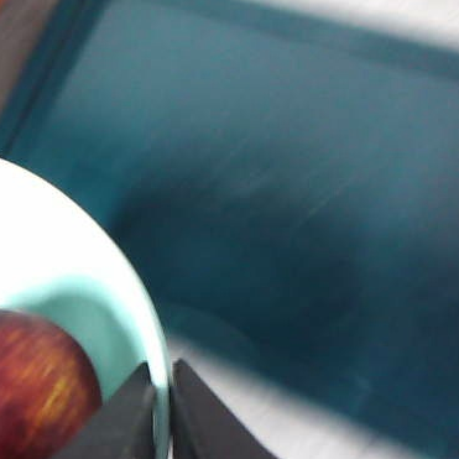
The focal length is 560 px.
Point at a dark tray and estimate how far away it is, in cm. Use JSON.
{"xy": [319, 191], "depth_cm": 24.0}
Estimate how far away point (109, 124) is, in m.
0.275
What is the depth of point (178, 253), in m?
0.250
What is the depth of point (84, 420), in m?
0.135
